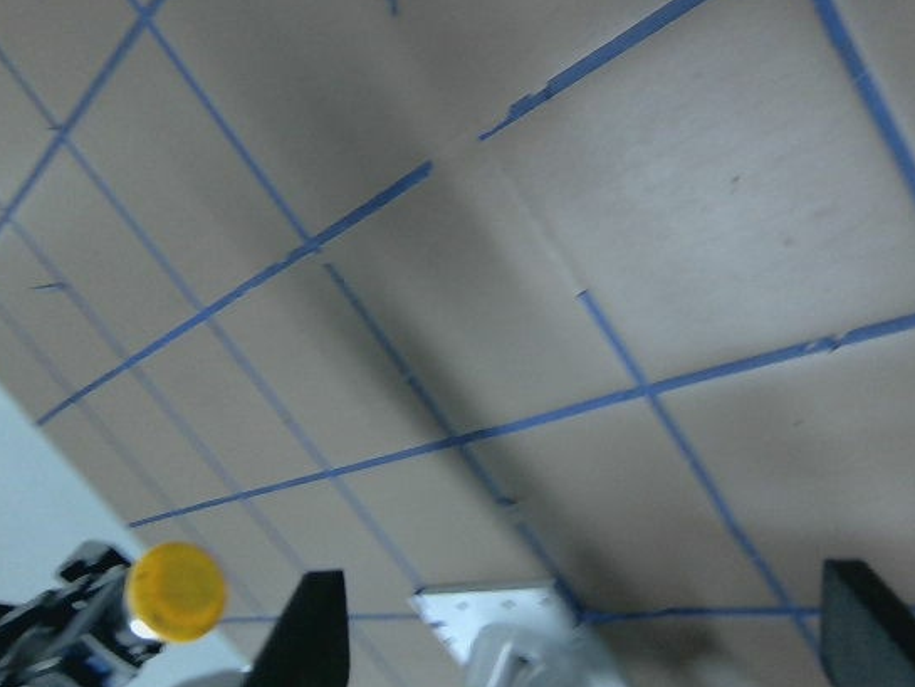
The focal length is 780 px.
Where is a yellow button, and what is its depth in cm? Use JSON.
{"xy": [177, 592], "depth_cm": 37.6}
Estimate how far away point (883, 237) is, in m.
0.472
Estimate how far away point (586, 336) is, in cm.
62.9
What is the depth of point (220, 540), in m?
1.224
